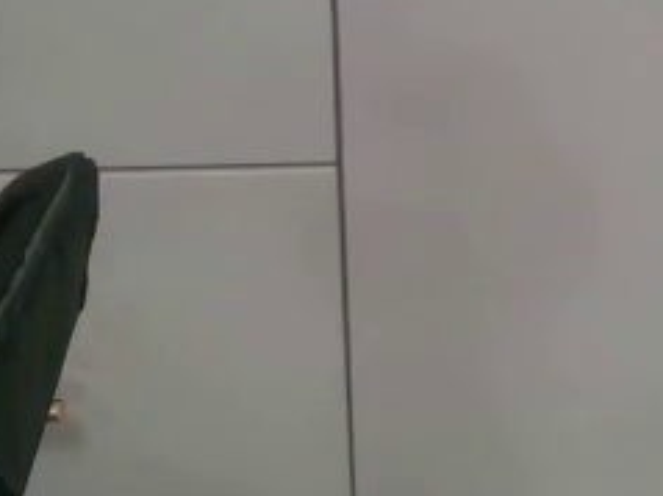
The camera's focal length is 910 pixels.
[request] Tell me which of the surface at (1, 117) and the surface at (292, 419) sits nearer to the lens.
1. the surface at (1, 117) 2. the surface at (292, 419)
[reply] 1
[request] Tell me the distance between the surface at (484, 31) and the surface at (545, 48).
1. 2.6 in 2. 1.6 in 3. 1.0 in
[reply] 3
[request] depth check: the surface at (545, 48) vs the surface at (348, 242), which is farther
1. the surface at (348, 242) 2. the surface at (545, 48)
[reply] 1
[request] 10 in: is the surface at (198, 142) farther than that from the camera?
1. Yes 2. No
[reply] 1
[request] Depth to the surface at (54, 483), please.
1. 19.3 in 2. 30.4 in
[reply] 1
